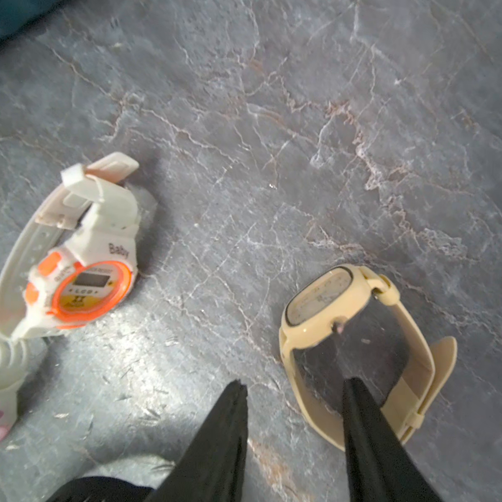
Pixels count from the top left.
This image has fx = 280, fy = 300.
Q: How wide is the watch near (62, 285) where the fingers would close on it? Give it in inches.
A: approx. 1.8 inches
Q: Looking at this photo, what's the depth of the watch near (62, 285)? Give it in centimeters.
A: approx. 9.1 centimeters
